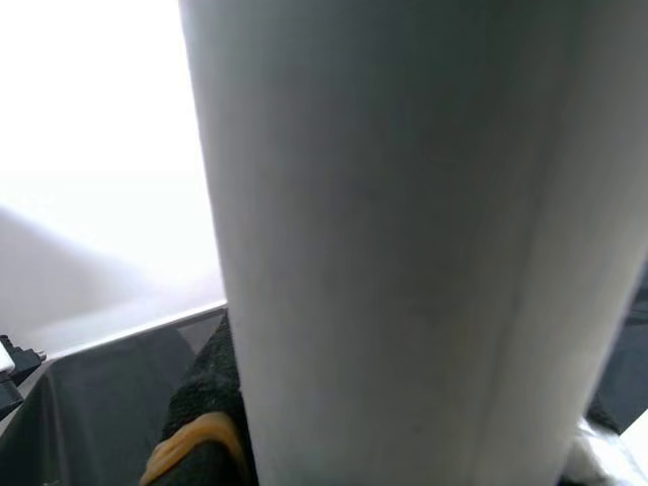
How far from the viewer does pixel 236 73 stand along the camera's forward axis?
4.6cm

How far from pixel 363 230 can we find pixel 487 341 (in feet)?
0.070

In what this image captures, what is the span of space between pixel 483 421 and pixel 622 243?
2.9 centimetres

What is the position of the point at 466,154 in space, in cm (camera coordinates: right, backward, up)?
(1.4, -4.0, 0.9)

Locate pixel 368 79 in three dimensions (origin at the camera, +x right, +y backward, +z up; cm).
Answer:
(0.4, -3.9, 1.6)

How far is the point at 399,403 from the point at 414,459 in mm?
11

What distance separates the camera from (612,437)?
0.212ft

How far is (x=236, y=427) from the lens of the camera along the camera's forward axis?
0.063 metres

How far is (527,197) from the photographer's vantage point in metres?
0.043

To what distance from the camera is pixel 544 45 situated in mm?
37

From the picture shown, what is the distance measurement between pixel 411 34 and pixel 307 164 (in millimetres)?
16

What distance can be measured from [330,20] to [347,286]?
2.8 centimetres

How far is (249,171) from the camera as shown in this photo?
0.162 ft

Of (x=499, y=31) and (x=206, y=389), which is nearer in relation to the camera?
(x=499, y=31)

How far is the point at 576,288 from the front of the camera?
0.050m

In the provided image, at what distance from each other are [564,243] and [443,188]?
0.017 meters

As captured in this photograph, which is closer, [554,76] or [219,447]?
[554,76]

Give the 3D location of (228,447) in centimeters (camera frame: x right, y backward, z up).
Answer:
(-1.5, -6.1, -3.1)

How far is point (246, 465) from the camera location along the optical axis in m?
0.062

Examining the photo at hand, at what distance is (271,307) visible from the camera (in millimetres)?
55

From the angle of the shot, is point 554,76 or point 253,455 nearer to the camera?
point 554,76
